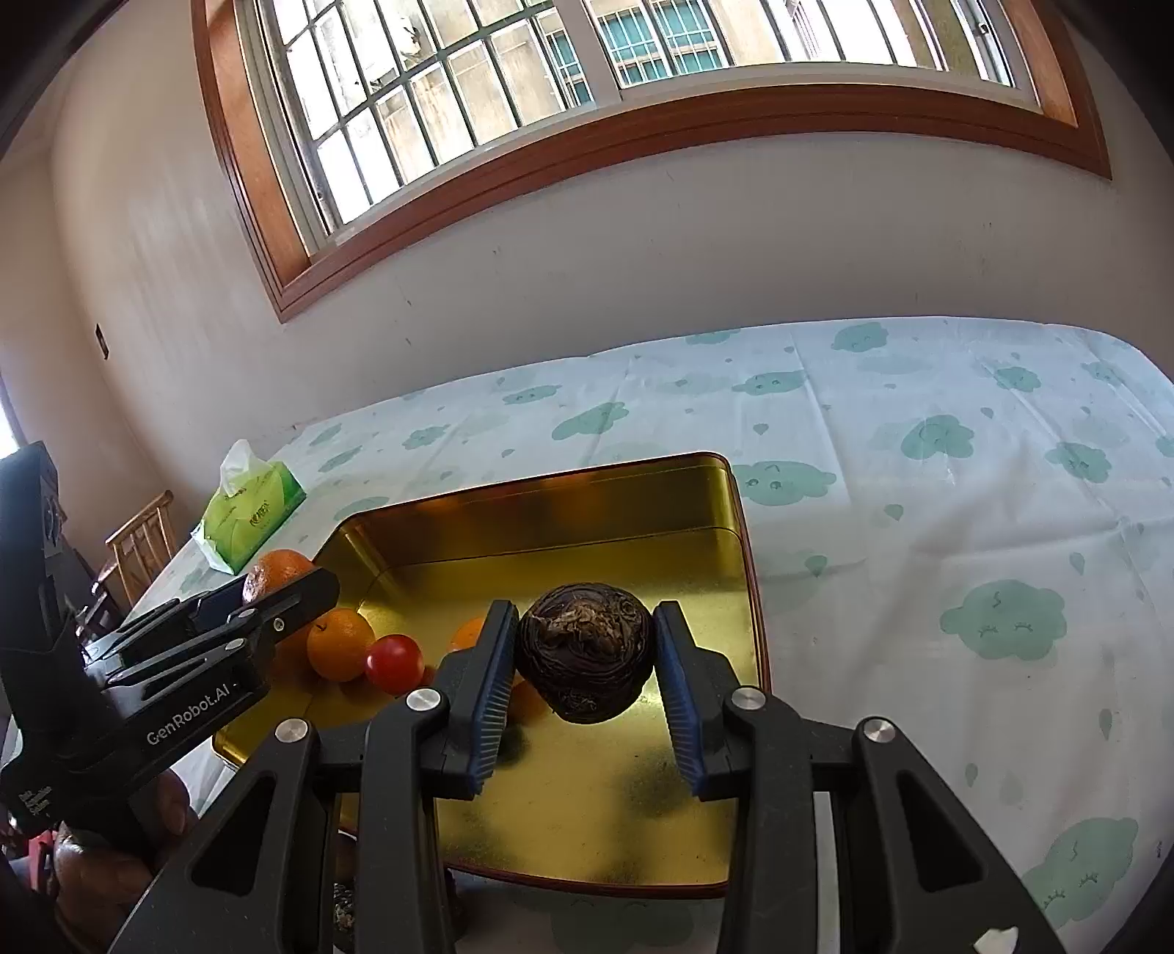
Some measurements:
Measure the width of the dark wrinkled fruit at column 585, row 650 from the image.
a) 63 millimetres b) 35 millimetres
b
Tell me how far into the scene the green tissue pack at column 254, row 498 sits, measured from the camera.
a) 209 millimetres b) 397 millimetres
b
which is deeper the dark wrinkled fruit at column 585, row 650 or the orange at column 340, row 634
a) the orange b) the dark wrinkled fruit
a
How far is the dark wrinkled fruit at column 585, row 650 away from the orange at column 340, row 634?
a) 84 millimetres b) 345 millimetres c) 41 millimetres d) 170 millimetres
d
